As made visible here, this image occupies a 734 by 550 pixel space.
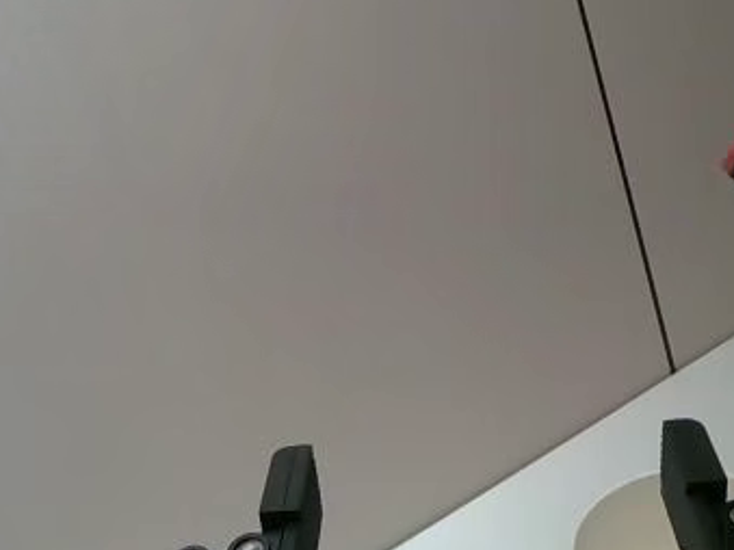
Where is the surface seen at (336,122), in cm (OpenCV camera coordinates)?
(-1.7, -8.9, 49.3)

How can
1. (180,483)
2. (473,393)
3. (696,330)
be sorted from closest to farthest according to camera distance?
(180,483), (473,393), (696,330)

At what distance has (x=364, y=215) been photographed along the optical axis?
1.676 feet

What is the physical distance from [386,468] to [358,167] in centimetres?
18.9

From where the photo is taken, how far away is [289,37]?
474mm

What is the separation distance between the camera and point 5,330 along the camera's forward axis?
44.7 cm

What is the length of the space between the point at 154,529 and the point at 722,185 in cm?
45.0

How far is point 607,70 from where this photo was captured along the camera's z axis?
0.560m

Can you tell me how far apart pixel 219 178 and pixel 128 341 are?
98 mm

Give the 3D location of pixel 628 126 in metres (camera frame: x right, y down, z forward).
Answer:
(0.183, -0.103, 0.575)

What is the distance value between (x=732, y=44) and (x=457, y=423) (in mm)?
344

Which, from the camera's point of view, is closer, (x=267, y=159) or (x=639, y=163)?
(x=267, y=159)

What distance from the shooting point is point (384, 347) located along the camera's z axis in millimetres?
532

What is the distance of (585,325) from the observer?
0.590 m

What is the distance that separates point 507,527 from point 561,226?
0.642ft

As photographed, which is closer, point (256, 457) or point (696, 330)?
point (256, 457)

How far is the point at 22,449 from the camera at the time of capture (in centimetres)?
46.1

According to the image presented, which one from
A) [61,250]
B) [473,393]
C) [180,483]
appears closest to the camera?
[61,250]

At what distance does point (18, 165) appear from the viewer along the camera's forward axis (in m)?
0.435

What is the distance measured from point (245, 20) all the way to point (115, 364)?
0.196 metres

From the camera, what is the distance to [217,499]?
50.8 cm

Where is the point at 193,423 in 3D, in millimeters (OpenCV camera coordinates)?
(-94, 80, 494)

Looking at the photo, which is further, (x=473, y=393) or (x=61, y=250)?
(x=473, y=393)
